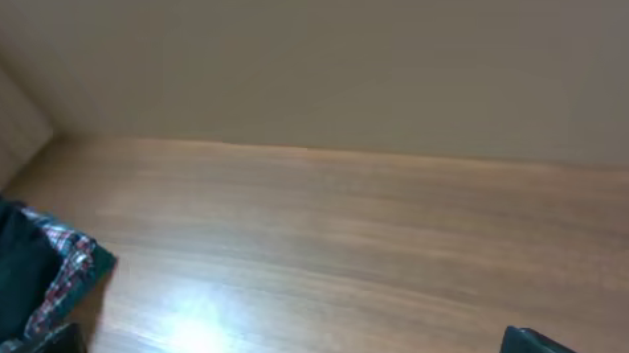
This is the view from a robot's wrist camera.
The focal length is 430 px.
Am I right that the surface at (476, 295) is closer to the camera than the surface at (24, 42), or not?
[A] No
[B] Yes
[B]
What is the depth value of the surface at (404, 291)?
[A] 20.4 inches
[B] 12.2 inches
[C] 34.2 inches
[A]
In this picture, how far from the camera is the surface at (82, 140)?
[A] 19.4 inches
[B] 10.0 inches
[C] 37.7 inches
[C]
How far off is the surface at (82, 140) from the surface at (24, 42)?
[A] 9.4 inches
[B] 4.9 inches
[A]
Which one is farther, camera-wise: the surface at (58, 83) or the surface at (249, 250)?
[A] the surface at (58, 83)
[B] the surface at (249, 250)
[A]
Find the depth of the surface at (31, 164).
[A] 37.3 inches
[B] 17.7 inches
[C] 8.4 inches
[A]
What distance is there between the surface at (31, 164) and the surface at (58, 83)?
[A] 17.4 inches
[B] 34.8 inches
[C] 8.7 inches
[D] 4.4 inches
[C]
